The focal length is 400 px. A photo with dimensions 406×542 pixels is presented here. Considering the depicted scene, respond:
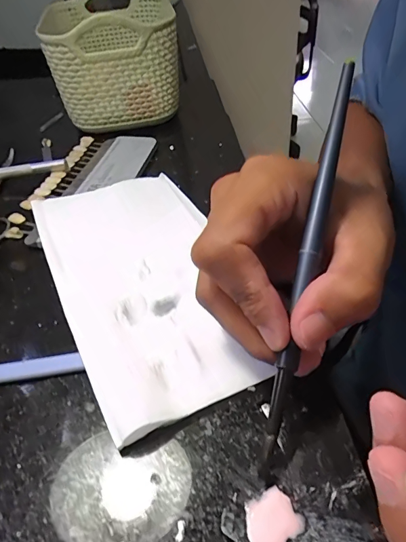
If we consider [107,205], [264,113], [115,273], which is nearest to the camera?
[107,205]

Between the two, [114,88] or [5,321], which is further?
[114,88]

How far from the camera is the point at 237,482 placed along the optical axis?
0.14 meters

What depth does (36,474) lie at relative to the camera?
0.15 m

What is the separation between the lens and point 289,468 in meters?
0.15

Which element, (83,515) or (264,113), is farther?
(264,113)

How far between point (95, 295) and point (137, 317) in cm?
14.7

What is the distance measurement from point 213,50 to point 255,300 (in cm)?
109.2

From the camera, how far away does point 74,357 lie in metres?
0.19

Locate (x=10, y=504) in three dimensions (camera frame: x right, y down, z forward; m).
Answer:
(-0.072, 0.087, 0.145)

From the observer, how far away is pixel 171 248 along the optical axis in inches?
13.73

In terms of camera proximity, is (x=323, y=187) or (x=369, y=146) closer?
(x=323, y=187)

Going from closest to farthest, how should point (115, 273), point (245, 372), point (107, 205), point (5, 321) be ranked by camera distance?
point (245, 372), point (5, 321), point (107, 205), point (115, 273)

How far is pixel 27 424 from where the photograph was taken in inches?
6.63

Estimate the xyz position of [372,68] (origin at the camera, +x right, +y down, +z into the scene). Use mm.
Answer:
(136, -163, 324)

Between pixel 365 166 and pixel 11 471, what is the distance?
352 millimetres

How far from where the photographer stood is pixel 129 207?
315mm

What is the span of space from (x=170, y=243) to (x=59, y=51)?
0.577ft

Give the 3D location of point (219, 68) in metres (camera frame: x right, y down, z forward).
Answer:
(0.045, -0.536, 1.066)

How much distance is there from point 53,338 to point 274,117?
1167mm

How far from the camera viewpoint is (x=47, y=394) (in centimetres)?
17.9

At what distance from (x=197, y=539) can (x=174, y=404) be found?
1.89 inches

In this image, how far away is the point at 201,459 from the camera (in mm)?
153
